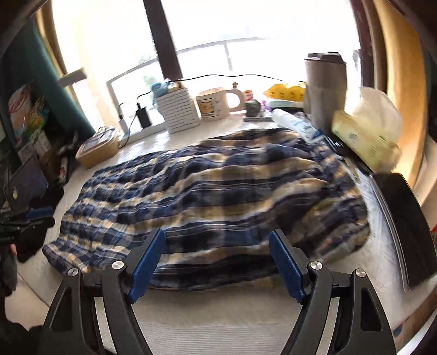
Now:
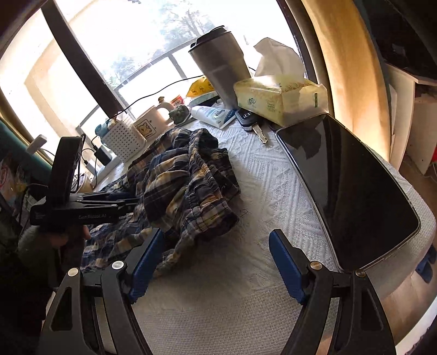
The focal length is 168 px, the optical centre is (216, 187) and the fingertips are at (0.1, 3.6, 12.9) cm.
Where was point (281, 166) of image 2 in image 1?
[369, 204]
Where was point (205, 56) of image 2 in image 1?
[321, 73]
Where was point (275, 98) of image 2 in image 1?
[380, 148]
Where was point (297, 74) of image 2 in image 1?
[393, 134]
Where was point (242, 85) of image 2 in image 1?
[347, 117]
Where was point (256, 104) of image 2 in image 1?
[358, 142]
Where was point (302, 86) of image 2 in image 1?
[394, 146]
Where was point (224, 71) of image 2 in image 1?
[330, 95]
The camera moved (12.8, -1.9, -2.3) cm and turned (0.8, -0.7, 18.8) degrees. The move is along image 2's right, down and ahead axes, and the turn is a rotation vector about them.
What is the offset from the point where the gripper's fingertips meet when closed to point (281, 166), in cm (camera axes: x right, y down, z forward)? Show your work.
Same point in image 1: (369, 204)
Lens distortion: too large to triangulate
Estimated depth ~ 17.1 cm
Right of the camera ~ 6.9 cm
Down from the camera ~ -2.2 cm
From the fingertips = (right, down, depth) - fingertips = (6.9, -2.2, 17.1) - (0.1, 3.6, 12.9) = (6.8, -5.8, 4.2) cm
Is that point where the fingertips would close? no
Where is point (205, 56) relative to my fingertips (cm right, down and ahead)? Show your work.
Same point in image 1: (321, 73)
Lens distortion: too large to triangulate
Estimated depth ~ 21.4 cm
Right of the camera ~ -1.8 cm
Down from the camera ~ -21.6 cm
From the fingertips = (right, down, depth) - fingertips = (-1.8, -21.6, 21.4) - (0.1, 3.6, 12.9) = (-1.9, -25.2, 8.5) cm
Is that point where the fingertips would close? no
